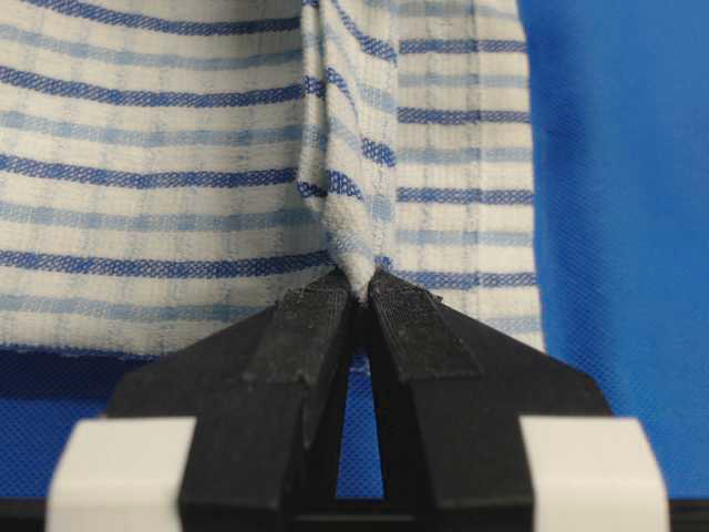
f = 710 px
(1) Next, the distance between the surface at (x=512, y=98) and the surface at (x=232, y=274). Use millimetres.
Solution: Roughly 98 millimeters in a straight line.
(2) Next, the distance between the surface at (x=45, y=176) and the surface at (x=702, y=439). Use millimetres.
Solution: Roughly 194 millimeters in a straight line.
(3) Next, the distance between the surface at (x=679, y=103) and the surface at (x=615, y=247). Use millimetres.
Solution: Roughly 59 millimeters in a straight line.
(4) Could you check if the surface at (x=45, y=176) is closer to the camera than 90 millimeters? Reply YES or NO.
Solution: NO
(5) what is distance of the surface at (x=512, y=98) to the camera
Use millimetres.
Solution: That's 211 millimeters.
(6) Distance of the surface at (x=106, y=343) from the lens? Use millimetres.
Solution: The camera is 183 millimeters from the surface at (x=106, y=343).
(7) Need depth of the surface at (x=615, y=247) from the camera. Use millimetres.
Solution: About 208 millimeters from the camera.
